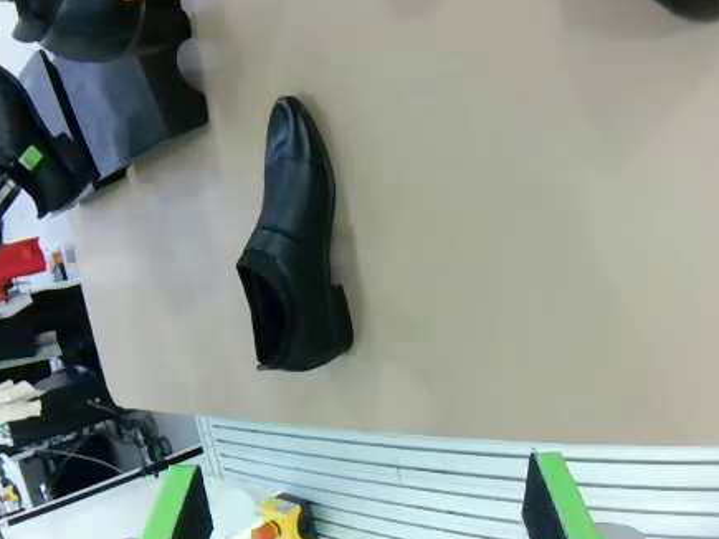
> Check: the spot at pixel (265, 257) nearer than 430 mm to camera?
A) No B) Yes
A)
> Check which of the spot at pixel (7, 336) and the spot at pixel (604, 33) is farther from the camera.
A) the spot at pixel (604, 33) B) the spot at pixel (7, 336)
B)
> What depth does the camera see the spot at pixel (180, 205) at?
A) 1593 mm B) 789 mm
B)
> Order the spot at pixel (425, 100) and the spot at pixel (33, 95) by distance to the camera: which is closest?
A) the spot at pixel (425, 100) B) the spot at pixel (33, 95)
A)
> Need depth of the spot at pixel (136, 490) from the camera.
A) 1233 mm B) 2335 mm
A)
